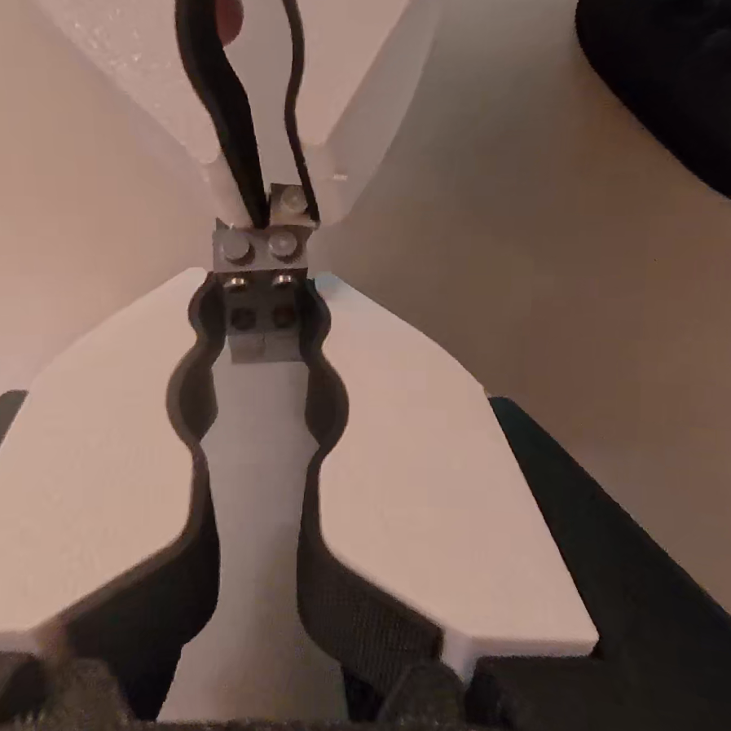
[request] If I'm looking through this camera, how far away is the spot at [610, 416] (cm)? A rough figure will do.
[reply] 19
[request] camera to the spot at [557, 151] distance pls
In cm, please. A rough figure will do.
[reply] 21
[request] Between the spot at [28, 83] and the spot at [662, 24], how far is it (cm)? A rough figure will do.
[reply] 21
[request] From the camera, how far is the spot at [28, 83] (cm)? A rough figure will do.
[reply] 22
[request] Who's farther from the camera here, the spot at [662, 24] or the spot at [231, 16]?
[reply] spot at [662, 24]
